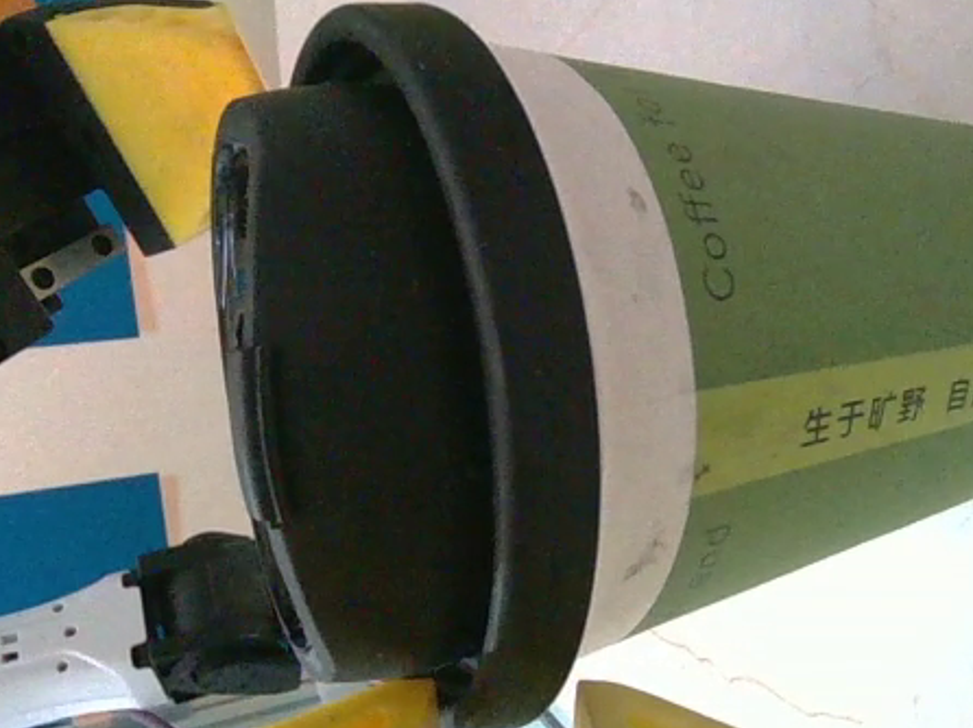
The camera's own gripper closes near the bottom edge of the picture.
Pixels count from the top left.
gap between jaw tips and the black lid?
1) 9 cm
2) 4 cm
2

